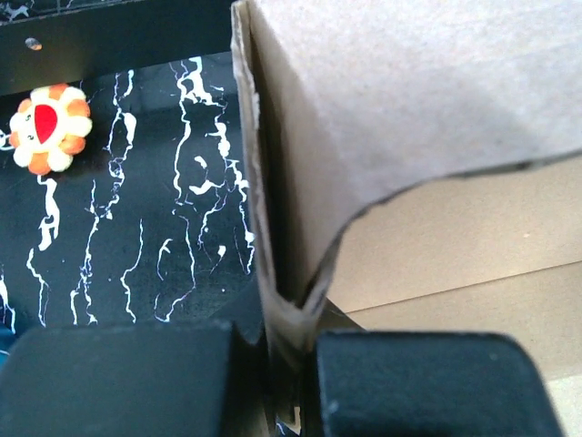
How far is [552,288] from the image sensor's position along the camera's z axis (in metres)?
0.20

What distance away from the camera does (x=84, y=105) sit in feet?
0.81

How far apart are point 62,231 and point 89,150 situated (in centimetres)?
6.2

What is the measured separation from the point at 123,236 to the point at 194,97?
4.57 inches

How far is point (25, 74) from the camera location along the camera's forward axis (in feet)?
0.76

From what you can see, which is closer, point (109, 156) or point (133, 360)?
point (133, 360)

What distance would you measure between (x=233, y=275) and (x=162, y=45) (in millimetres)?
159

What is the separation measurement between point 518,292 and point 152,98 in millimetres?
281

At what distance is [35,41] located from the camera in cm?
21.2

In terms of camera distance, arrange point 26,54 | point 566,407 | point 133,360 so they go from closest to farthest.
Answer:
1. point 133,360
2. point 566,407
3. point 26,54

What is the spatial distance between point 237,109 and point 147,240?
0.380ft

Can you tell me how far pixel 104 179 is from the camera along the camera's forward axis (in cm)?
25.2

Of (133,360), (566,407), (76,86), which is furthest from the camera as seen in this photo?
(76,86)

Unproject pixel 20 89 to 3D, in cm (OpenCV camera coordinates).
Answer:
(-18.9, -9.2, 24.4)

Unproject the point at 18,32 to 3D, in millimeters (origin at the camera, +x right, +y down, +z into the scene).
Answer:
(-160, -110, 205)

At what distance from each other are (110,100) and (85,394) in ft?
0.95

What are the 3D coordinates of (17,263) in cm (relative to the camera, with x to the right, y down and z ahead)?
(-18.4, 2.8, 23.5)

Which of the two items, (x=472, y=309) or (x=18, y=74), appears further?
(x=18, y=74)

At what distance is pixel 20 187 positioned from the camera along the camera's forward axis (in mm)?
251

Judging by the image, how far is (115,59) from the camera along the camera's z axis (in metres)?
0.24

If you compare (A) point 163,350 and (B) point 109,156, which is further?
(B) point 109,156

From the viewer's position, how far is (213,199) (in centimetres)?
24.5

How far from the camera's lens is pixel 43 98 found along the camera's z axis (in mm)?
248
